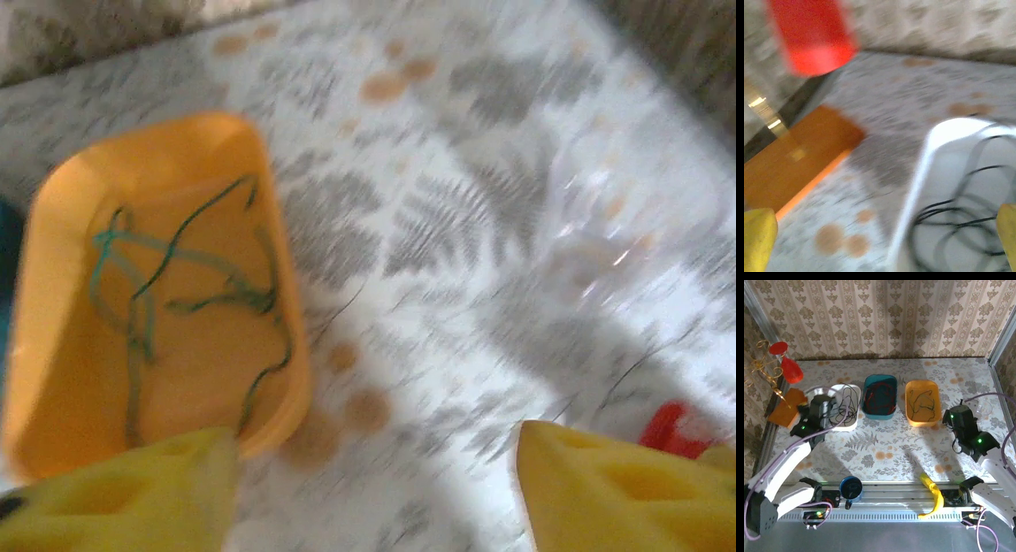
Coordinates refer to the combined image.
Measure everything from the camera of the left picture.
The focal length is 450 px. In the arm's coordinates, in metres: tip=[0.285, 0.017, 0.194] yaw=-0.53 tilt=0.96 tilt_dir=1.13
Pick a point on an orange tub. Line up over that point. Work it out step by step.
Orange tub: pixel (69, 379)
Going straight down, the gripper lands at: (416, 497)
Offset right in the image ≈ -0.208 m
Offset up in the image ≈ 0.067 m
Image right, in the arm's axes = (cos(yaw), sin(yaw)) = (cos(-0.53), sin(-0.53)) = (0.863, -0.506)
Image up, in the arm's axes = (-sin(yaw), cos(yaw)) = (0.506, 0.863)
Move = offset right * image right + offset up * image up = -0.208 * (0.863, -0.506) + 0.067 * (0.506, 0.863) = (-0.146, 0.163) m
New position = tip + move = (0.285, 0.017) + (-0.146, 0.163) = (0.139, 0.180) m
Distance to move = sqrt((-0.146)^2 + 0.163^2) = 0.219 m
Lined up to begin with (within 0.02 m)? 0.219 >= 0.02, so no
